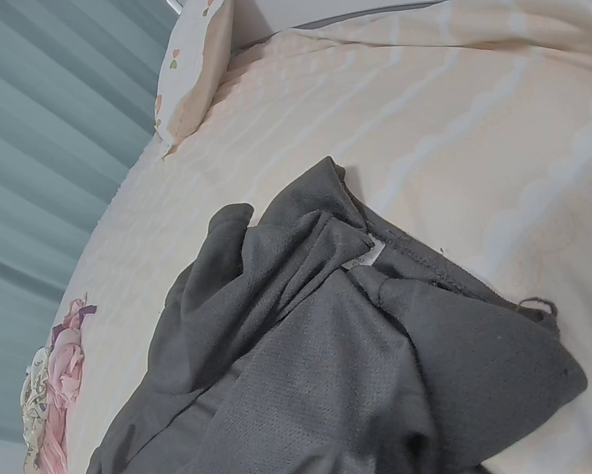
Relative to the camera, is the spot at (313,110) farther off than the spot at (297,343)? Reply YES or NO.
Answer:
YES
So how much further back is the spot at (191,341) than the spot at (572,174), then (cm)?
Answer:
~9.4 cm
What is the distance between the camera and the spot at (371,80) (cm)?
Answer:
~27.8 cm
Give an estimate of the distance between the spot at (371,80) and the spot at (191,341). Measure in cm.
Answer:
~29.2 cm
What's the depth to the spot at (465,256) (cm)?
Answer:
~11.1 cm
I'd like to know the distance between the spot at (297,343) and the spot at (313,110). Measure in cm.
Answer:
~25.4 cm
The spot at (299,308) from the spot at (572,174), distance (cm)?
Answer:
~17.5 cm
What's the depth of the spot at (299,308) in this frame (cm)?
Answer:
~17.3 cm
